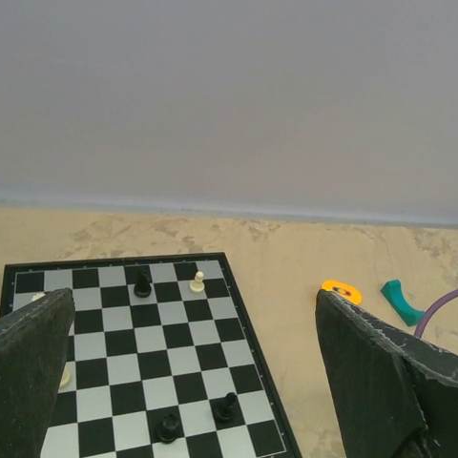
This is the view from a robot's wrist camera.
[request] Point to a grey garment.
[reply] I can't tell, because I don't see any grey garment.
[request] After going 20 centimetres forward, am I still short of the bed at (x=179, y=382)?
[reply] I don't see a bed.
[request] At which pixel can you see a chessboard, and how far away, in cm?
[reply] (x=120, y=353), 48.8 centimetres
